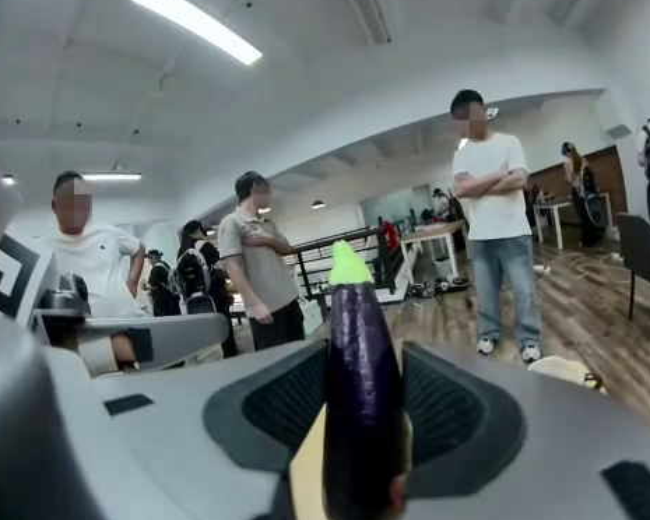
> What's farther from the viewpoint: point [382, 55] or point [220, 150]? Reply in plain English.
I think point [220, 150].
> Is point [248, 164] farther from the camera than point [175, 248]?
No.
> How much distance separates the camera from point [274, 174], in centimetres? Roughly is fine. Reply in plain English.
The camera is 321 centimetres from point [274, 174].
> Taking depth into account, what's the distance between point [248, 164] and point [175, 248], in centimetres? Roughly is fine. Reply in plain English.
Around 311 centimetres, point to point.
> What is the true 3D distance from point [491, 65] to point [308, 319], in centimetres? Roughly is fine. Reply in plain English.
Looks like 399 centimetres.
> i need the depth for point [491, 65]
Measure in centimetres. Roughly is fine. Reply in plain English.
That's 143 centimetres.
